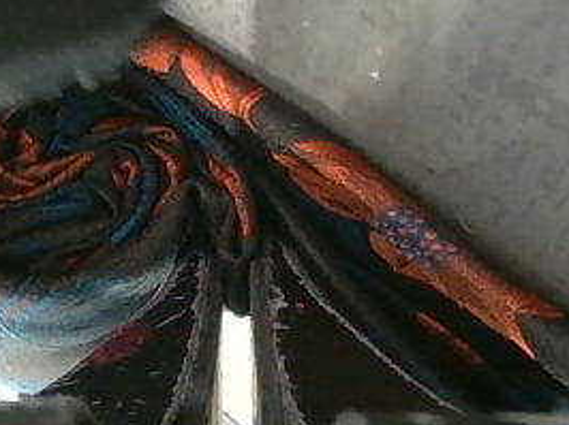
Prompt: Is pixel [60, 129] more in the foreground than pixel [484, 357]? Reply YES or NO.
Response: NO.

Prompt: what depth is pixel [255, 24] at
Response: 10.7 cm.

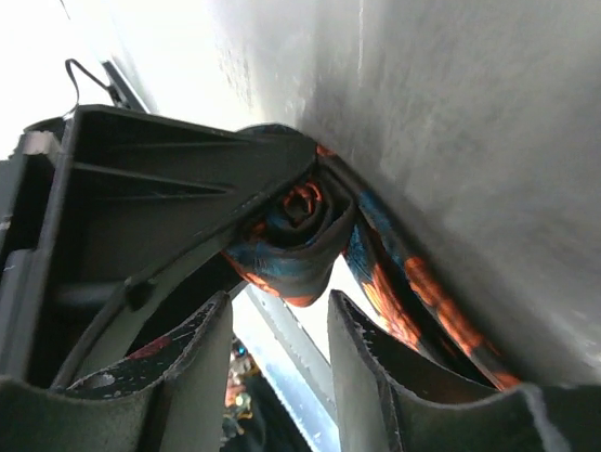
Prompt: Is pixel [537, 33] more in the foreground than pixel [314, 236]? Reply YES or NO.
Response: YES.

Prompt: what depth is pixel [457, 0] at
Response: 8.1 cm.

